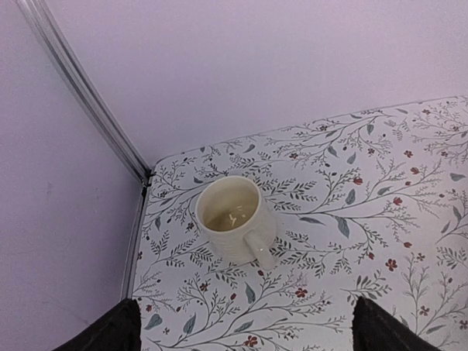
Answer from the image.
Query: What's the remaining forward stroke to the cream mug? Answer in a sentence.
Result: The axial distance from the jaws to the cream mug is 27.7 cm.
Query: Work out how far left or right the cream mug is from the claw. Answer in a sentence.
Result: Lining my fingers up with the cream mug takes a sideways move of 2.0 cm to the left.
